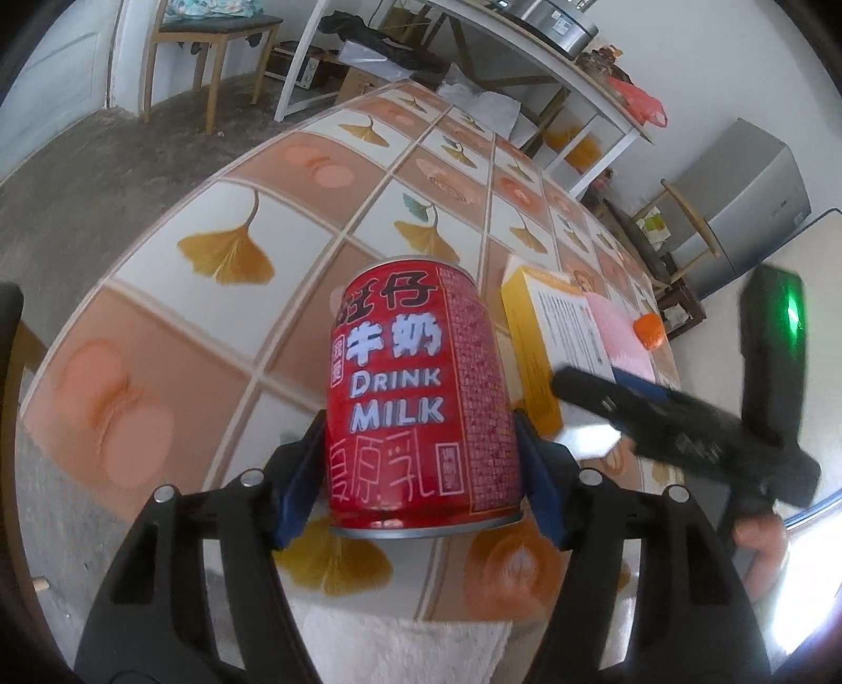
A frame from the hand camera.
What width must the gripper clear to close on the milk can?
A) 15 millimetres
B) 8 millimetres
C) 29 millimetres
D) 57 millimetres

D) 57 millimetres

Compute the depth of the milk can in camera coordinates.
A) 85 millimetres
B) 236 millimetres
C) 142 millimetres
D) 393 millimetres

A) 85 millimetres

